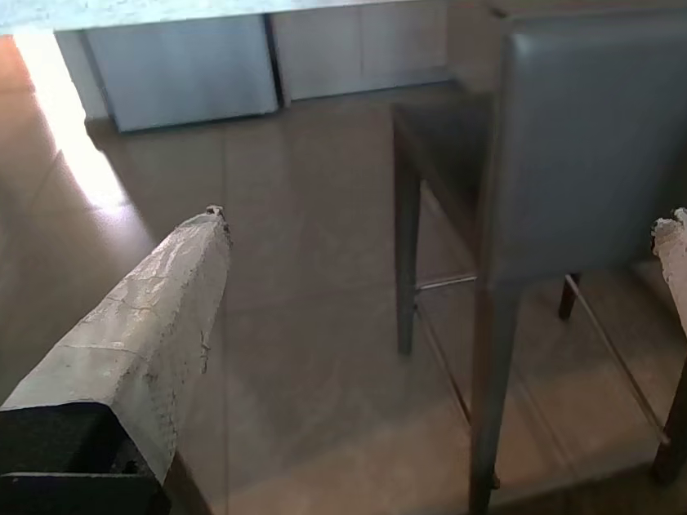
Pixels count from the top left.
farthest of the spot at [441, 54] and the stool @ [591, 160]: The spot at [441, 54].
farther from camera (the spot at [6, 17] vs the spot at [571, 292]): The spot at [571, 292].
distant one of the spot at [189, 36], the spot at [69, 249]: The spot at [189, 36].
depth to the spot at [558, 306]: 127 centimeters.
camera depth of the spot at [269, 306]: 137 centimeters.
the spot at [269, 306] / the spot at [571, 292] distance: 74 centimeters.
the stool @ [591, 160]–the spot at [69, 249] distance: 156 centimeters.
